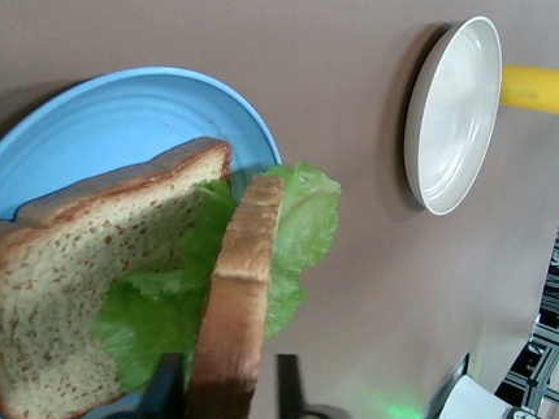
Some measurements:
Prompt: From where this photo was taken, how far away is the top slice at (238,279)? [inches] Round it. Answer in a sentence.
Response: Looking through the camera, the top slice at (238,279) is about 6 inches away.

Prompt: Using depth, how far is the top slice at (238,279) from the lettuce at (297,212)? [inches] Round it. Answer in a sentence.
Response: Between the top slice at (238,279) and the lettuce at (297,212), the distance is 4 inches.

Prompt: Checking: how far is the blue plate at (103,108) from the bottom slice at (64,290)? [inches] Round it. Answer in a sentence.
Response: Taking depth into account, the blue plate at (103,108) and the bottom slice at (64,290) are 3 inches apart.

